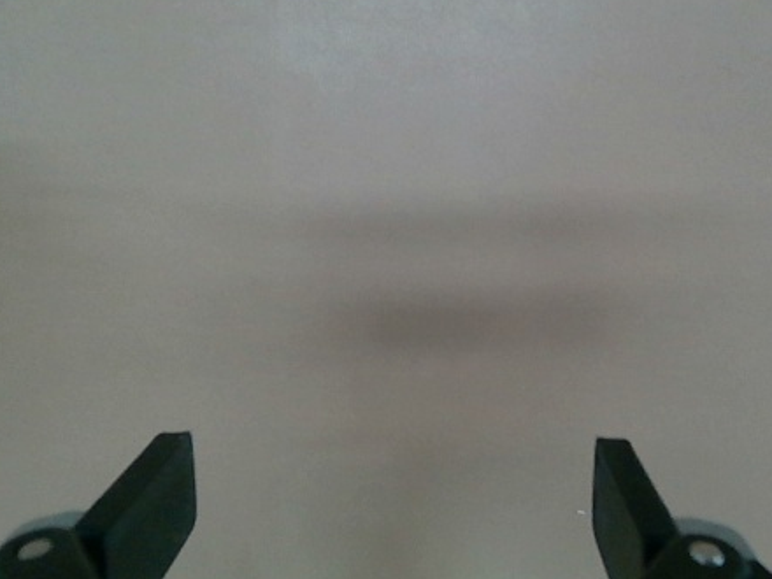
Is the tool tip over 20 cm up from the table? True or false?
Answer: True
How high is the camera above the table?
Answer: Approx. 57.0 cm
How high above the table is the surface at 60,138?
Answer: Approx. 0.0 cm
